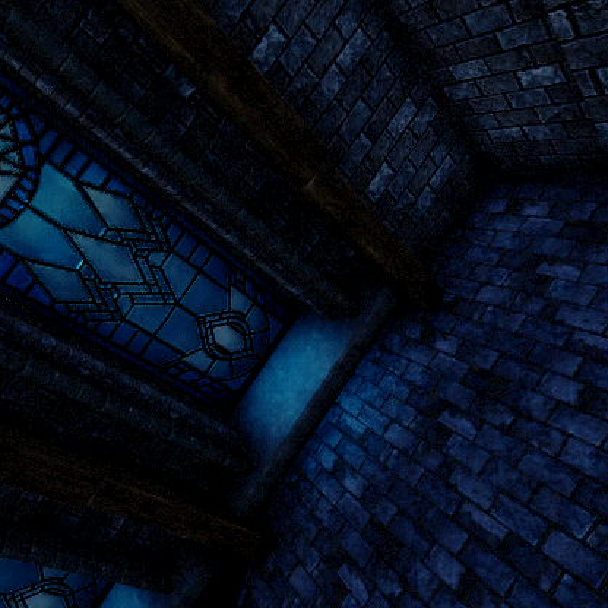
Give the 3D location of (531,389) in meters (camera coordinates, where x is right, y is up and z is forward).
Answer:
(1.68, -0.65, 3.55)

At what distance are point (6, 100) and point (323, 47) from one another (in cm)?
238

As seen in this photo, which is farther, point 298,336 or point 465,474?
point 298,336

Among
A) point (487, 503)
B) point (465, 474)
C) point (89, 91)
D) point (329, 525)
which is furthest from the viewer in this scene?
point (329, 525)

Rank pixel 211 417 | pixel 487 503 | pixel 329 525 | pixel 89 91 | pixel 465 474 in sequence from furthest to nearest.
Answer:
pixel 211 417, pixel 329 525, pixel 465 474, pixel 487 503, pixel 89 91

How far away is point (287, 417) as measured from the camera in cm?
421

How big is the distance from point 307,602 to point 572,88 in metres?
4.51

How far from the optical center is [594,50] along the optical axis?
3.24 m

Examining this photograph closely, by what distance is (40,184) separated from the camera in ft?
11.0

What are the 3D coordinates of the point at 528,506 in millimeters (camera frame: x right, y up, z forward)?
(1478, -1352, 3122)

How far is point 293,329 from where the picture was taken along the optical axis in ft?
15.6

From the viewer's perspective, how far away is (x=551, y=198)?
174 inches

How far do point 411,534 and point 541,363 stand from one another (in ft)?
5.34

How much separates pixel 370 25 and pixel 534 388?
3.18m

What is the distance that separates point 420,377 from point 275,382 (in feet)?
4.45

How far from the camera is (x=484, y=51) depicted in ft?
12.6

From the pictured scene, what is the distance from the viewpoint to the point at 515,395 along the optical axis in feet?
11.8

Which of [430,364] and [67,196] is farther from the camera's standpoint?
[430,364]

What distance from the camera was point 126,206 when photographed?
12.2 ft

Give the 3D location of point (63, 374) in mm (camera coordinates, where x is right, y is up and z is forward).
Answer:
(-1687, -502, 3158)

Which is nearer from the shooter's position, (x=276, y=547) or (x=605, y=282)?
(x=605, y=282)

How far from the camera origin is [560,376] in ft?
11.4

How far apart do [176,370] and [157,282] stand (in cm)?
85
